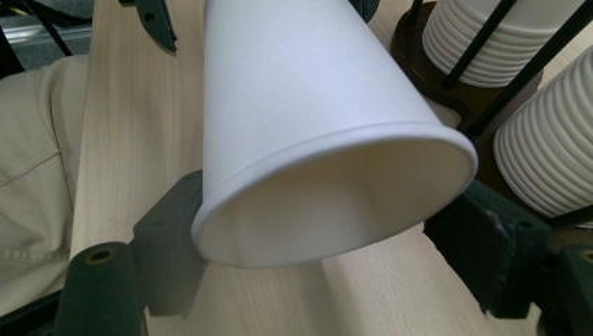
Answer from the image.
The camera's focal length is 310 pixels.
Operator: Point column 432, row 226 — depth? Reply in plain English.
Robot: Point column 432, row 226 has a depth from the camera of 91mm.
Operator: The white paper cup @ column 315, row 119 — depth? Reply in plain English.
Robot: The white paper cup @ column 315, row 119 has a depth from the camera of 53mm.
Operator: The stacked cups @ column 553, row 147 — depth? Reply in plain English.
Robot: The stacked cups @ column 553, row 147 has a depth from the camera of 140mm.
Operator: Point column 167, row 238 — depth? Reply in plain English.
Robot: Point column 167, row 238 has a depth from the camera of 63mm.
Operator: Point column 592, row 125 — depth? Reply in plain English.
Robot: Point column 592, row 125 has a depth from the camera of 124mm.
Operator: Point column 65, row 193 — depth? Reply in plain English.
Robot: Point column 65, row 193 has a depth from the camera of 250mm.
